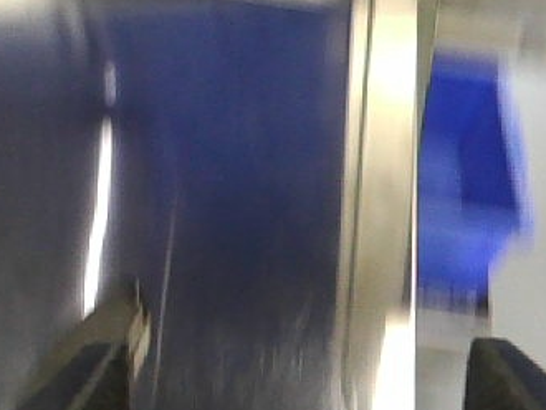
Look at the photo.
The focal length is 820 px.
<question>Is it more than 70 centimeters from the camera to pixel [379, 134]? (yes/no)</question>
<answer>no</answer>
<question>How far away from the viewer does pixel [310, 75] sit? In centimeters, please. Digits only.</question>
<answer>53.9</answer>
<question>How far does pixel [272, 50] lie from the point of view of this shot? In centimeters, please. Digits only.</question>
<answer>55.9</answer>
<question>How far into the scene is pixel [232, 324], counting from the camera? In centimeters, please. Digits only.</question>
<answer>40.2</answer>
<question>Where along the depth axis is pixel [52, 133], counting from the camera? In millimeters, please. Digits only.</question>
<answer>504</answer>
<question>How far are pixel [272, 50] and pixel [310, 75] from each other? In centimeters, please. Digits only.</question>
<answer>3.8</answer>
